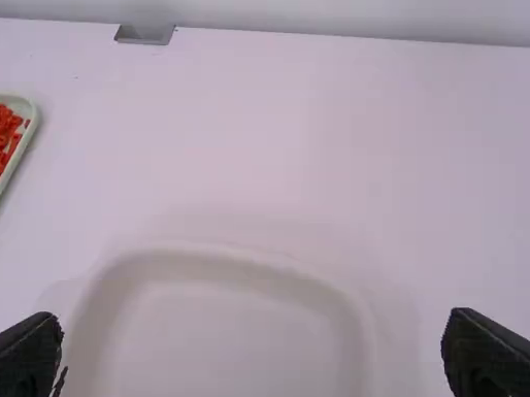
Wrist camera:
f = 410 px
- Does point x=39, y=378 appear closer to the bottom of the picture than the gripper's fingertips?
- yes
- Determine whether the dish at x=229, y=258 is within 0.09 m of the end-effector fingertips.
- no
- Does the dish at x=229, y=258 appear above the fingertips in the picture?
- yes
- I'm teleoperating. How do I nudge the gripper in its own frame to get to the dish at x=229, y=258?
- left 0.017 m, down 0.090 m and forward 0.153 m
